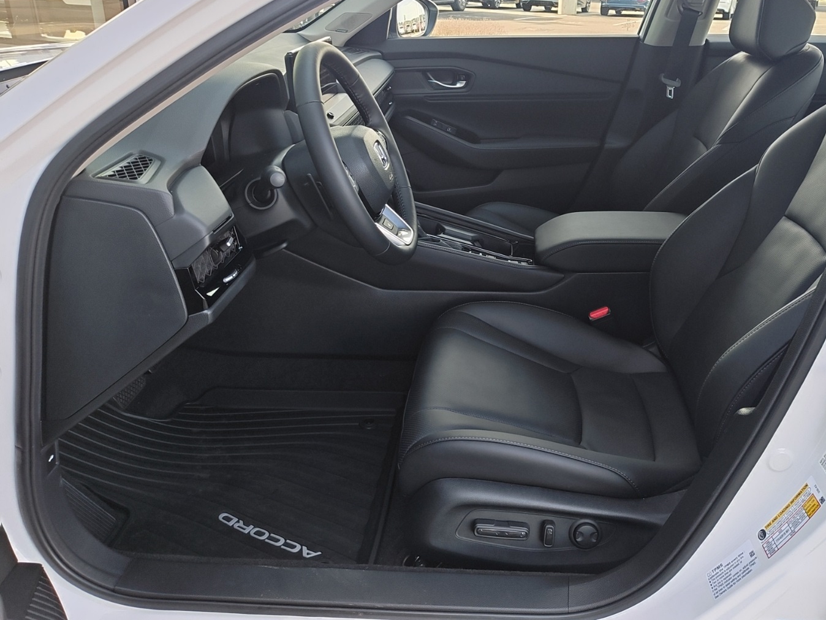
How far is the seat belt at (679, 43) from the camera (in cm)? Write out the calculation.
Opposite edges: (690, 5), (666, 97)
True span ≈ 26.9 cm
Span in the image = sqrt((690 - 666)^2 + (97 - 5)^2) = 95 px
Focal length ≈ 710 px
Distance from the camera = focal length * true span / span in the image = 710 * 26.9 / 95 = 201.0 cm
